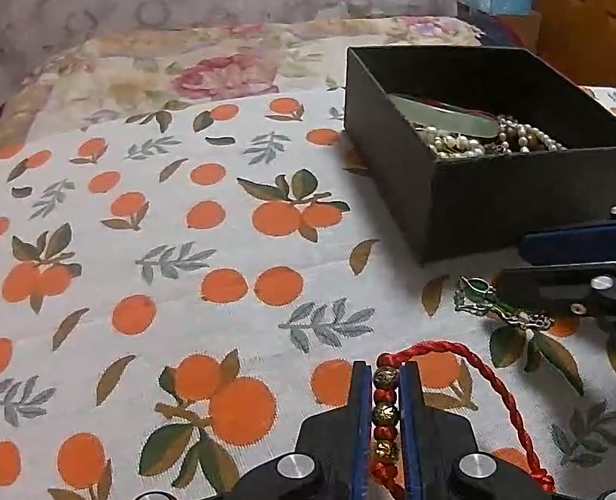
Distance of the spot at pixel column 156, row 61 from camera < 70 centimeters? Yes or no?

No

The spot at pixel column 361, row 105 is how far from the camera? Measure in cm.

Measured from the camera, the spot at pixel column 361, row 105 is 25.0 centimeters away.

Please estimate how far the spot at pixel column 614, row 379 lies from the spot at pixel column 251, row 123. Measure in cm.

The distance from the spot at pixel column 614, row 379 to the spot at pixel column 251, row 123 is 26.4 centimeters.

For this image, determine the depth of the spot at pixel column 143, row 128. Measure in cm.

The z-distance from the camera to the spot at pixel column 143, row 128 is 30.7 centimeters.

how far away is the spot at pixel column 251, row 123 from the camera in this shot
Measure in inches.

The spot at pixel column 251, row 123 sits 12.0 inches from the camera.

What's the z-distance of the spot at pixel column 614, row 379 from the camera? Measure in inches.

The spot at pixel column 614, row 379 appears at a camera distance of 6.3 inches.

